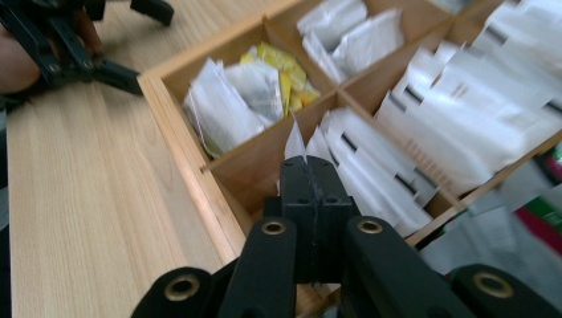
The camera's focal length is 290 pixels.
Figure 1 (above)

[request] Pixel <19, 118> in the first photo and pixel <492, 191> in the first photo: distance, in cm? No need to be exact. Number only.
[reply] 38
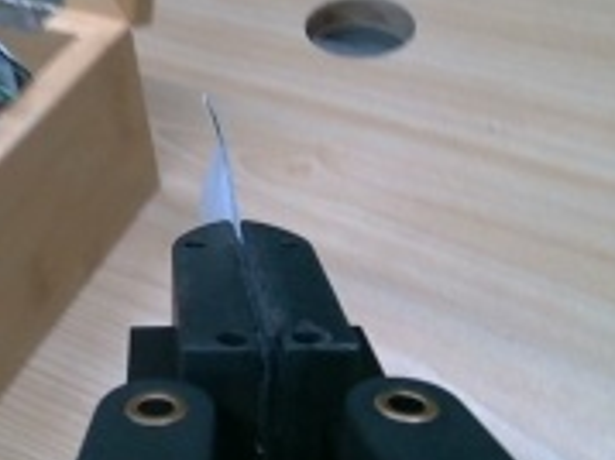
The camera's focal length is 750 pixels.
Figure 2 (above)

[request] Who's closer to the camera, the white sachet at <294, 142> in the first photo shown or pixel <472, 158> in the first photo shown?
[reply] pixel <472, 158> in the first photo shown
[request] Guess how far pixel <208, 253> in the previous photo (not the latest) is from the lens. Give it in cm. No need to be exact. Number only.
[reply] 18
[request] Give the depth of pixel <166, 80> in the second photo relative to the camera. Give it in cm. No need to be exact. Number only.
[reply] 33
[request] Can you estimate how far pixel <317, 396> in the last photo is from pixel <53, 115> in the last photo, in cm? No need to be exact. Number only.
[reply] 16
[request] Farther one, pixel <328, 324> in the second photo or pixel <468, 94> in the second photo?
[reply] pixel <468, 94> in the second photo
